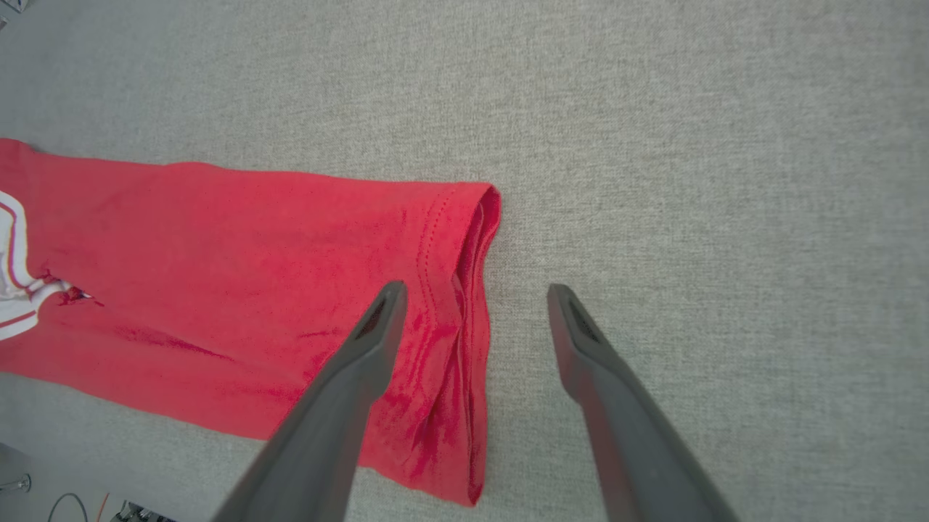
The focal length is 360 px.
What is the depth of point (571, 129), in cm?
14.7
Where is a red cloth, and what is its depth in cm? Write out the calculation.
Location: (230, 265)
Endpoints: (230, 433), (254, 172)
Size in the image = sqrt((254 - 230)**2 + (433 - 172)**2) = 262 px
Real size ~ 13.7 cm
Depth = focal length * real size / size in the image = 360 * 13.7 / 262 = 18.8 cm
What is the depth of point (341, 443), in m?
0.07
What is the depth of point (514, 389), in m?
0.14
